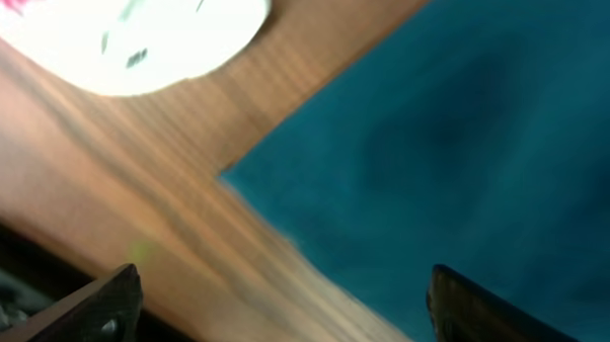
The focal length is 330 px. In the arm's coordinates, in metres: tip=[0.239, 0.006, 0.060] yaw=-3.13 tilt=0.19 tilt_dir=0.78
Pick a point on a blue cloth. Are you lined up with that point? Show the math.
Blue cloth: at (435, 165)
Spot straight below the gripper: (305, 152)
Error right in the picture ≈ 0.059 m
Error up in the picture ≈ -0.001 m
Picture right, in the arm's axes = (cos(yaw), sin(yaw)) = (cos(-3.13), sin(-3.13)) = (-1.000, -0.012)
Picture up, in the arm's axes = (-sin(yaw), cos(yaw)) = (0.012, -1.000)
Move = error right × picture right + error up × picture up = 0.059 × (-1.000, -0.012) + (-0.001) × (0.012, -1.000) = (-0.059, 0.000) m
Target = tip + move = (0.239, 0.006) + (-0.059, 0.000) = (0.180, 0.006) m
Length of the move = √((-0.059)² + 0.000²) = 0.059 m
Lined up (within 0.02 m)? 0.059 ≥ 0.02, so no
